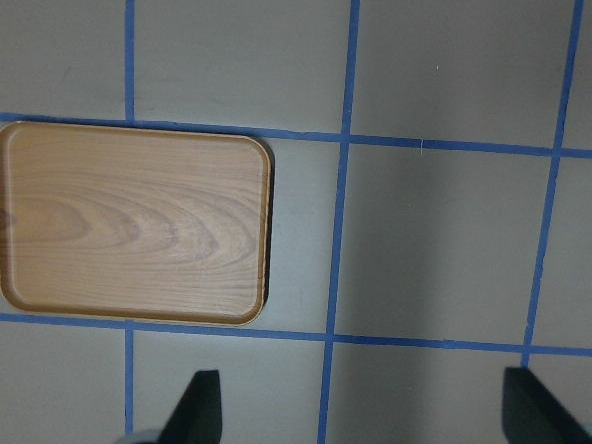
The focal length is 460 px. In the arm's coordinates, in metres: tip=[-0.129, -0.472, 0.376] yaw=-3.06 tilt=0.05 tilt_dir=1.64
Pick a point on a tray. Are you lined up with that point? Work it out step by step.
Tray: pixel (130, 222)
Going straight down, the gripper lands at: (333, 213)
Gap right in the picture ≈ -0.235 m
Gap up in the picture ≈ -0.008 m
Picture right, in the arm's axes = (cos(yaw), sin(yaw)) = (cos(-3.06), sin(-3.06)) = (-0.997, -0.082)
Picture up, in the arm's axes = (-sin(yaw), cos(yaw)) = (0.082, -0.997)
Move = gap right × picture right + gap up × picture up = -0.235 × (-0.997, -0.082) + (-0.008) × (0.082, -0.997) = (0.234, 0.027) m
Goal = tip + move = (-0.129, -0.472) + (0.234, 0.027) = (0.105, -0.445) m
Length of the move = √(0.234² + 0.027²) = 0.236 m
Lined up (within 0.02 m)? 0.236 ≥ 0.02, so no
